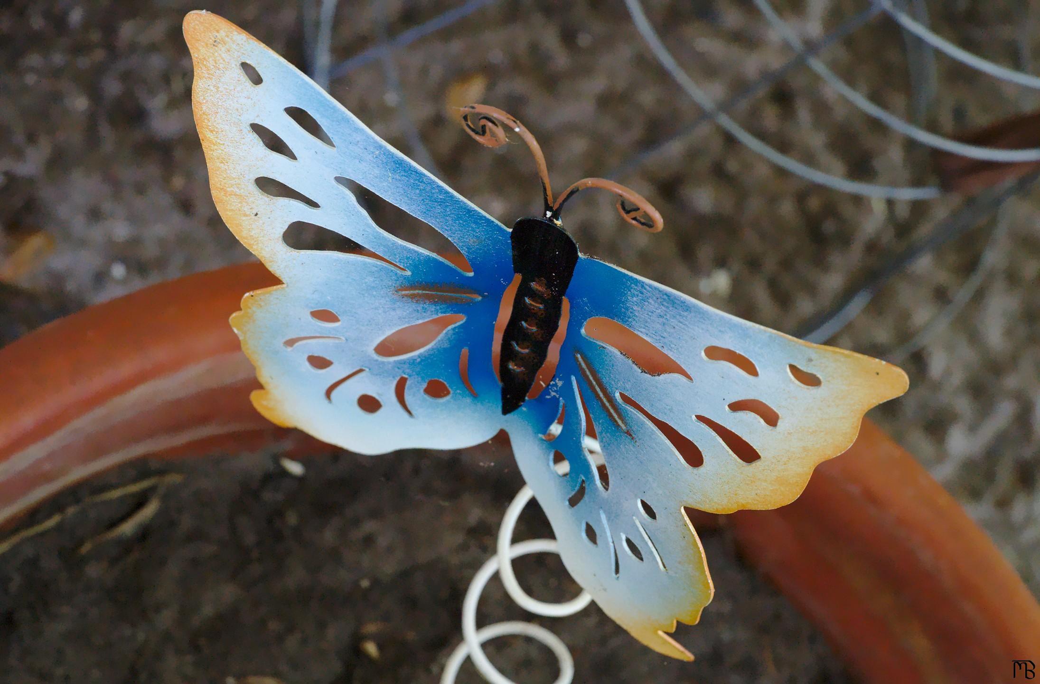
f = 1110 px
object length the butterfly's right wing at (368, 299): 86 mm
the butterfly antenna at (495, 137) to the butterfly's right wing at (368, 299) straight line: 38 mm
